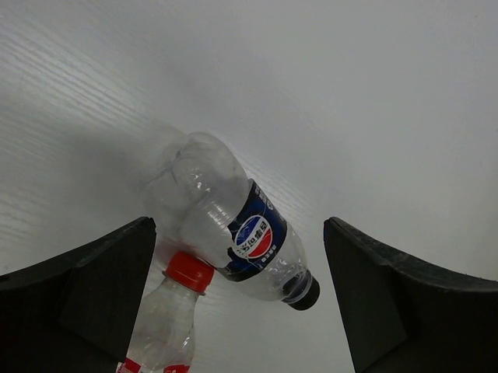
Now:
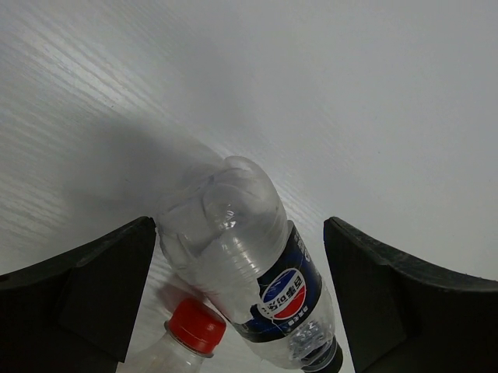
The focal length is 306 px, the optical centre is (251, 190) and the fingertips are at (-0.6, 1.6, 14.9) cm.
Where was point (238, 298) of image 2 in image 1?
[216, 246]
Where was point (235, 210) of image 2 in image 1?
[202, 176]
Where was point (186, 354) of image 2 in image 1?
[183, 294]
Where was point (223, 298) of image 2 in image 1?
[205, 248]
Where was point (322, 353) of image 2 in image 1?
[298, 285]
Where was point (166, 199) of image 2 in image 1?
[143, 175]
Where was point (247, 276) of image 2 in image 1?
[221, 228]
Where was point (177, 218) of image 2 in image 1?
[155, 189]
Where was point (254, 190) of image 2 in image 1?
[215, 157]
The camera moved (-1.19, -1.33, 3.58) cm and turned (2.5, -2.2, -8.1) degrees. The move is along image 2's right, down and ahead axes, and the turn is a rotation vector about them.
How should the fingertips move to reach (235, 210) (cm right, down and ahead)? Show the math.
Match in image 1: (202, 176)
Lens distortion: small
Without the rotation = (202, 176) rotated by (-2.5, 2.2, 8.1) degrees = (216, 183)
Shift in y = 183 − 210 = -27 px
Pixels from centre = 183 − 190 = -7 px
Depth = (focal length × move down − pixels from centre × move ahead) / shift = (306 × (-1.33) − (-7) × 3.58) / (-27) = (-406.98 − (-25.06)) / (-27) = -381.92 / (-27) = 14.1 cm
Right of the camera = (x − centre x) × depth / focal length = (235 − 251) × 14.1 / 306 = -0.7 cm
Down from the camera = (y − centre y) × depth / focal length = (210 − 190) × 14.1 / 306 = 0.9 cm
From the fingertips = (right, down, depth) − fingertips = (-0.7, 0.9, 14.1) − (-0.6, 1.6, 14.9) = (-0.1, -0.7, -0.8) cm
If I closed now, would that point be between the fingertips? maybe
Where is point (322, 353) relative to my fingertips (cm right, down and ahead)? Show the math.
Match in image 1: (298, 285)
Lens distortion: small
Without the rotation = (298, 285) rotated by (-2.5, 2.2, 8.1) degrees = (296, 307)
Shift in y = 307 − 353 = -46 px
Pixels from centre = 307 − 190 = 117 px
Depth = (focal length × move down − pixels from centre × move ahead) / shift = (306 × (-1.33) − 117 × 3.58) / (-46) = (-406.98 − 418.86) / (-46) = -825.84 / (-46) = 18.0 cm
Right of the camera = (x − centre x) × depth / focal length = (322 − 251) × 18.0 / 306 = 4.2 cm
Down from the camera = (y − centre y) × depth / focal length = (353 − 190) × 18.0 / 306 = 9.6 cm
From the fingertips = (right, down, depth) − fingertips = (4.2, 9.6, 18.0) − (-0.6, 1.6, 14.9) = (4.8, 8.0, 3.1) cm
If I closed now, would that point be between the fingertips? no
